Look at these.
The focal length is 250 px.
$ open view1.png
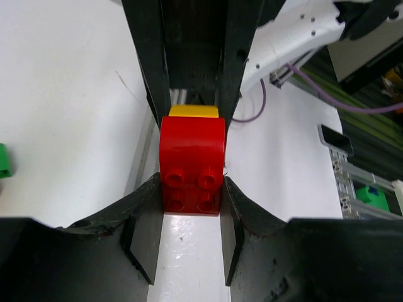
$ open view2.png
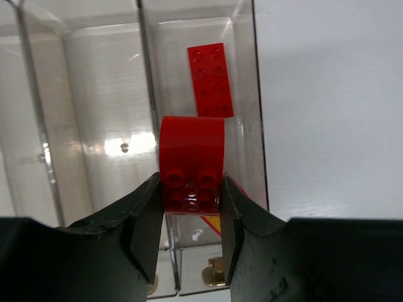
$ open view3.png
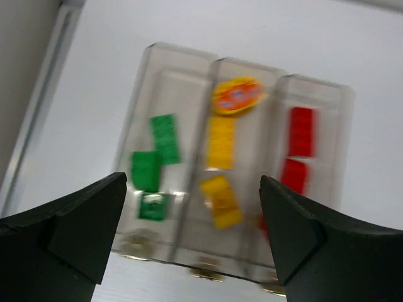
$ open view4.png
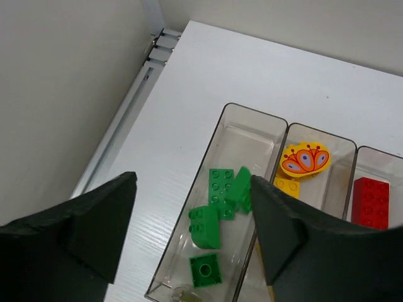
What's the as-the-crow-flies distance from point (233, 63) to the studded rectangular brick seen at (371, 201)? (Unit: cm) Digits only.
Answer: 27.0
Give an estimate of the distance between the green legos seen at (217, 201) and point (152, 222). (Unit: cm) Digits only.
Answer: 8.6
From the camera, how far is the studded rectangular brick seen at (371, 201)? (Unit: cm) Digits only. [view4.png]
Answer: 28.7
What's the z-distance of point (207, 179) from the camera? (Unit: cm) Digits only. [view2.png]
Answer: 13.2
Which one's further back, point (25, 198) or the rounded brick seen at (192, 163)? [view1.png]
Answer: point (25, 198)
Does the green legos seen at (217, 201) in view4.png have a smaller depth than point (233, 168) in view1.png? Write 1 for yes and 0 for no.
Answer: 1
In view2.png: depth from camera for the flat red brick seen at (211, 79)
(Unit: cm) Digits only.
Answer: 21.4
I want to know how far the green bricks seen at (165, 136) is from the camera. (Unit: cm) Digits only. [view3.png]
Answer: 31.5
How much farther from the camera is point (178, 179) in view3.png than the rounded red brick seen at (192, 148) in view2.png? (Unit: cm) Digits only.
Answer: 19.1
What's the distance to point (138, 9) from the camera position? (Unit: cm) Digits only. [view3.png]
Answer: 35.4
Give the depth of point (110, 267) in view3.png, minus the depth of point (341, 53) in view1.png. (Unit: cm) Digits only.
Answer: -314.6
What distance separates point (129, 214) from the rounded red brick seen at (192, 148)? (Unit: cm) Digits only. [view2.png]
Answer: 5.2
